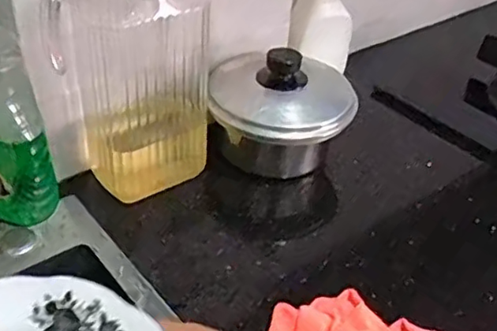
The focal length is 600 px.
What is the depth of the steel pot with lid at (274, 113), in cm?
68.2
